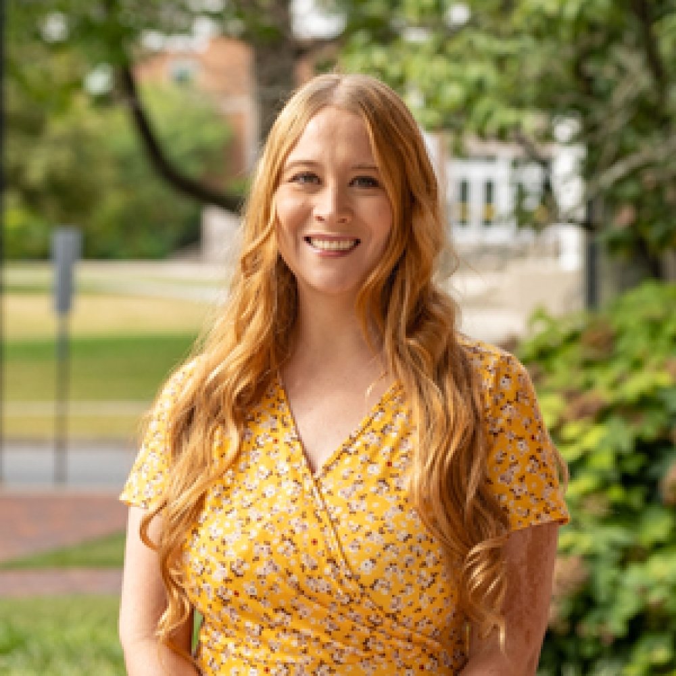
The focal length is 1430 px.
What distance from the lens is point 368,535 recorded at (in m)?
2.32

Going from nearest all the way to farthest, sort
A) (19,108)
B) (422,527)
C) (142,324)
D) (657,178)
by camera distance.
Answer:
1. (422,527)
2. (657,178)
3. (142,324)
4. (19,108)

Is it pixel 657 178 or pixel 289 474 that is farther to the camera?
pixel 657 178

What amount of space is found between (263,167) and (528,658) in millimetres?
961

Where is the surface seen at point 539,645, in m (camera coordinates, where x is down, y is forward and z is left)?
(0.53, 2.47, -0.35)

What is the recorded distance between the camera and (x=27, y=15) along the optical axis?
1376cm

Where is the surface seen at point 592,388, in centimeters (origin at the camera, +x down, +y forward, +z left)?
(20, 562, -100)

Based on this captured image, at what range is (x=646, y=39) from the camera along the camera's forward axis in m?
7.13

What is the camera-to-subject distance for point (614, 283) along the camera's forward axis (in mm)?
9422

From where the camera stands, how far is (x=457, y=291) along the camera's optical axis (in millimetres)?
2750

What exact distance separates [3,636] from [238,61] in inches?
574

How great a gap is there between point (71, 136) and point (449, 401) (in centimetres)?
5982

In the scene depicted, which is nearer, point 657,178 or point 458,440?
point 458,440

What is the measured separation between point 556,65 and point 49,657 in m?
4.01

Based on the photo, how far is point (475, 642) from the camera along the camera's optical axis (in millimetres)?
2416

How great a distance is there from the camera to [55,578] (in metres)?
9.67

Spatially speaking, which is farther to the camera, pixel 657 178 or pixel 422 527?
pixel 657 178

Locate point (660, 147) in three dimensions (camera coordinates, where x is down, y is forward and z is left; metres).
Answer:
(-1.00, 7.47, -1.68)

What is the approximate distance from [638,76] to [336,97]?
5549 millimetres

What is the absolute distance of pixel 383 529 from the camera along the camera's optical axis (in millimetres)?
2326

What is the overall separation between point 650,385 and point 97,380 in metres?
25.1

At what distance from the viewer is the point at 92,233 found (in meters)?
72.8

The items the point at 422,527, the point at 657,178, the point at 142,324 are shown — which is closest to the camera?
the point at 422,527
